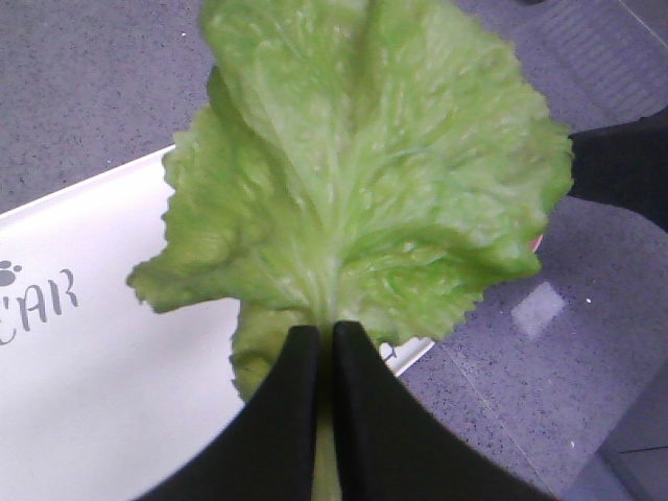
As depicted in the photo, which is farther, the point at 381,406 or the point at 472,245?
the point at 472,245

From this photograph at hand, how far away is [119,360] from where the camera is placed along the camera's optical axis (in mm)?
355

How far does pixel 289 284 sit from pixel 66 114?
1.274ft

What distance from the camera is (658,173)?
203mm

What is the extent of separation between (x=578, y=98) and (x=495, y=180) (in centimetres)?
62.0

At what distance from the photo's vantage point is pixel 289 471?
64mm

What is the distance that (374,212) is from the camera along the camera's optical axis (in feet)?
0.418

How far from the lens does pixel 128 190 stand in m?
0.413

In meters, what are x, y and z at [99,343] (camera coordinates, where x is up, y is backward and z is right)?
(-0.078, -0.356, -0.151)

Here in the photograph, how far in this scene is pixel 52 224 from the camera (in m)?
0.382

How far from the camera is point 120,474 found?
0.326m

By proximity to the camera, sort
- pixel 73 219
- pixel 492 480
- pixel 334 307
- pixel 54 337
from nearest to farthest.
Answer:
pixel 492 480, pixel 334 307, pixel 54 337, pixel 73 219

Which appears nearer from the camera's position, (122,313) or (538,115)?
(538,115)

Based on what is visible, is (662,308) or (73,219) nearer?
(73,219)

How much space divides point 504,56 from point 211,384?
0.300 meters

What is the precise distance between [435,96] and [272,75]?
0.145ft

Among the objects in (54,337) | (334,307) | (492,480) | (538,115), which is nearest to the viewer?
(492,480)

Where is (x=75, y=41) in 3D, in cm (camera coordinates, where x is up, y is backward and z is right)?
(17.1, -46.8, -22.1)

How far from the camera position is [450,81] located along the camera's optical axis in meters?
0.140

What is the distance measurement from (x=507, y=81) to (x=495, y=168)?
2.7 centimetres

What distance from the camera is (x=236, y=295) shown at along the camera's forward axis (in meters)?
0.122

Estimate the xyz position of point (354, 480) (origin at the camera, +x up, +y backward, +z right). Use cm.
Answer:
(-3.8, -7.9, 0.5)

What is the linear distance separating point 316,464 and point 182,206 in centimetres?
6.8
